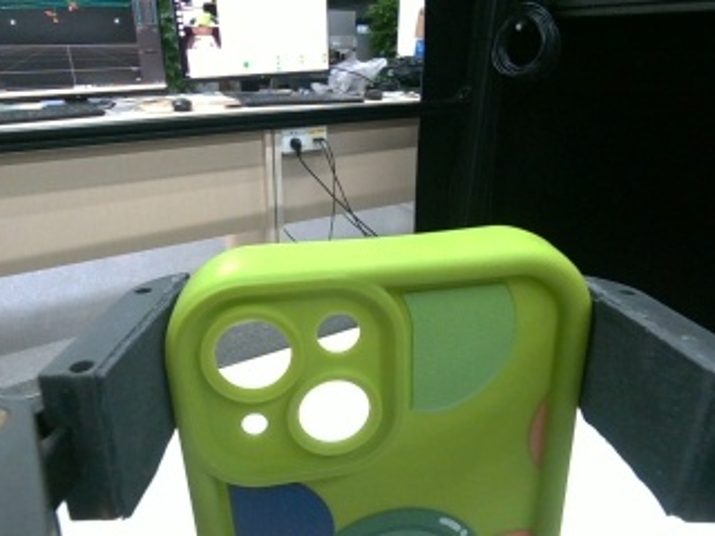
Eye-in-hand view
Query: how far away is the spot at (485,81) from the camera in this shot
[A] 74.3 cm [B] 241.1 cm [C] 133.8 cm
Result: C
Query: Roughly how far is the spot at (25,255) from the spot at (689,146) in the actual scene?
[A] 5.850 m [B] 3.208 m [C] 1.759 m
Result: C
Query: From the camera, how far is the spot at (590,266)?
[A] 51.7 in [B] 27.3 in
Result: A
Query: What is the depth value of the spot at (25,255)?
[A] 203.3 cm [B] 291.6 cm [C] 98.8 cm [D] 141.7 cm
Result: D
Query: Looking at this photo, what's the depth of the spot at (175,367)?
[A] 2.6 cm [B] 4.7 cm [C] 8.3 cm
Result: C
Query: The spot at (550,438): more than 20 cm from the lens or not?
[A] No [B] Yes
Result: A
